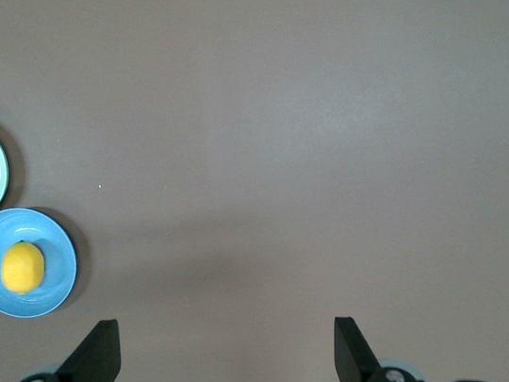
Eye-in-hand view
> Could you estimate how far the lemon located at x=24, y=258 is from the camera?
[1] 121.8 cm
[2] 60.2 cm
[2]
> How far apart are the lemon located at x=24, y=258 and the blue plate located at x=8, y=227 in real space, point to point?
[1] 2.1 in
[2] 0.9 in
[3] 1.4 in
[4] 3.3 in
[4]
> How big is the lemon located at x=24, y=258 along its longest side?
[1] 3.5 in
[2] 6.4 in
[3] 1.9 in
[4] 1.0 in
[1]
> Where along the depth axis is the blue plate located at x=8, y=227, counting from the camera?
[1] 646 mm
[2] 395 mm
[1]
